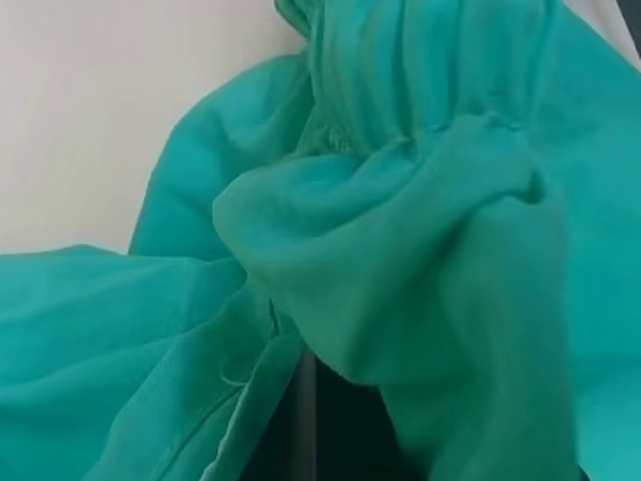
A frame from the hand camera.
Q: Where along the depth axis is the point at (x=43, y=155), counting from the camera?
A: Approximately 265 mm.
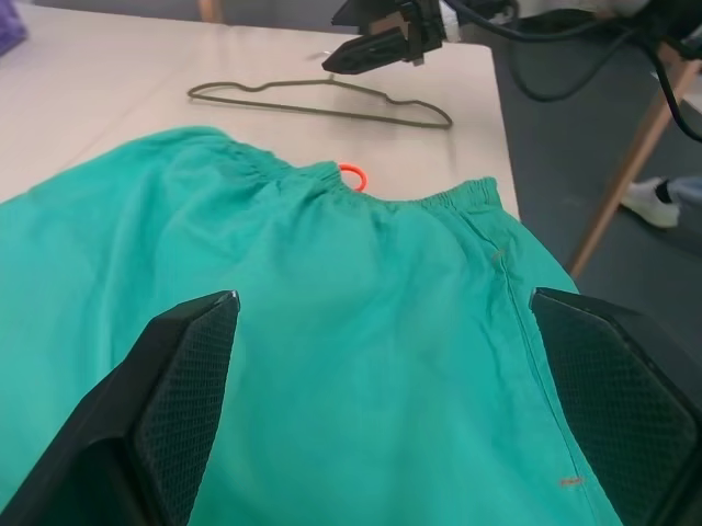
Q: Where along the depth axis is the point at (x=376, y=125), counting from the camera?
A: Approximately 434 mm.
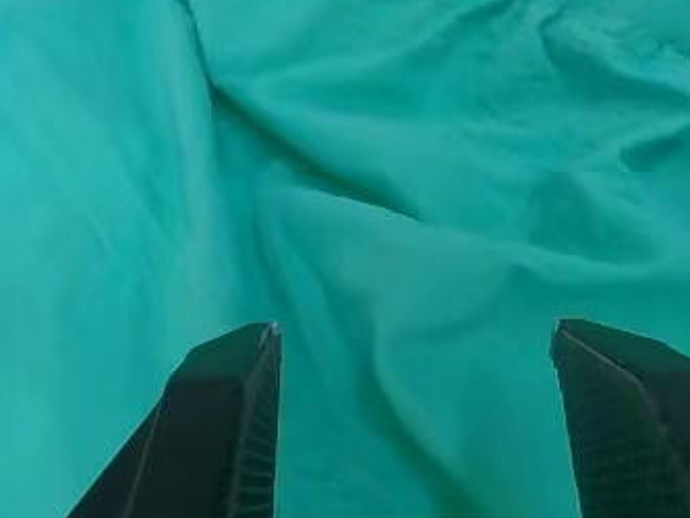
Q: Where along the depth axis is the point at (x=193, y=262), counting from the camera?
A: Approximately 180 mm.
